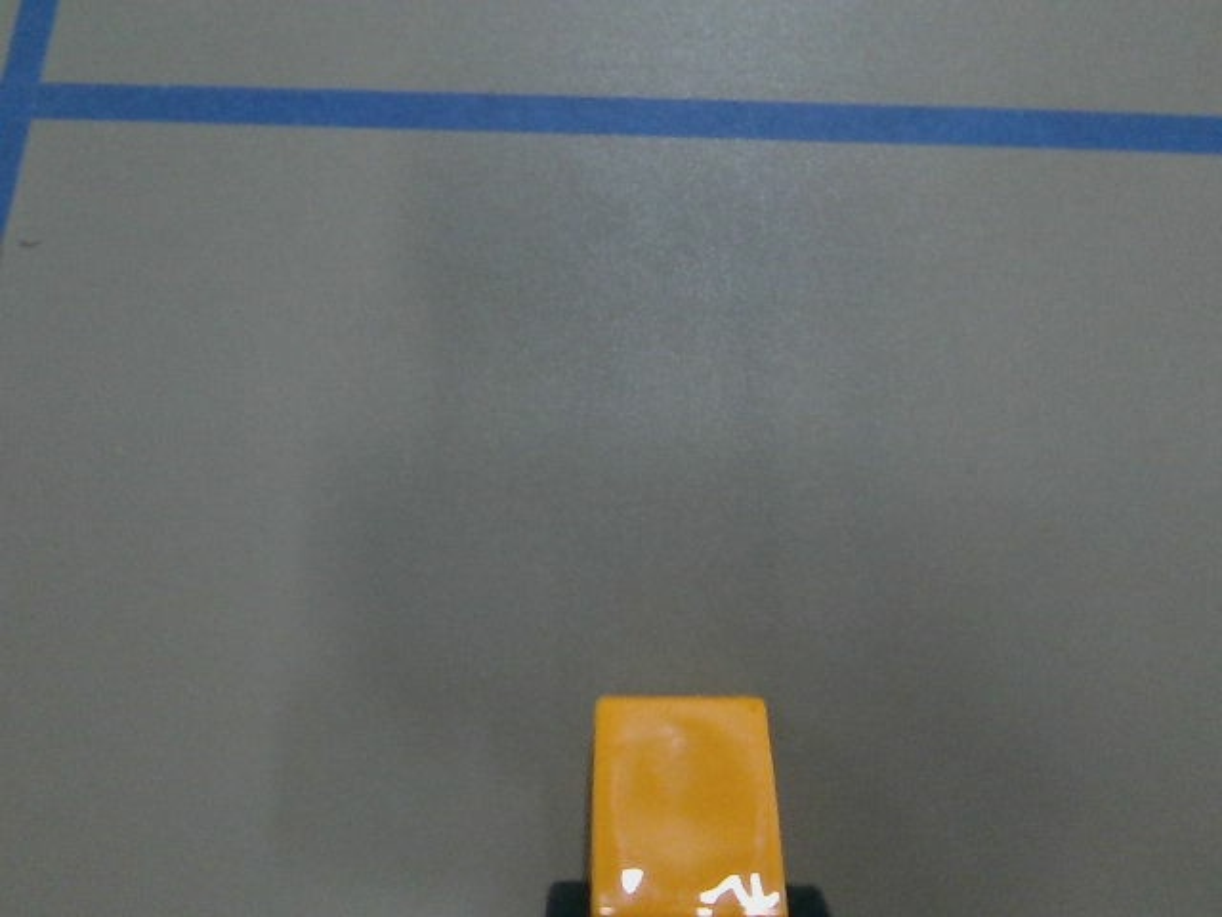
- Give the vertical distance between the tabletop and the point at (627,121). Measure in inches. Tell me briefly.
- Measured up from the tabletop, the point at (627,121) is at 0.0 inches.
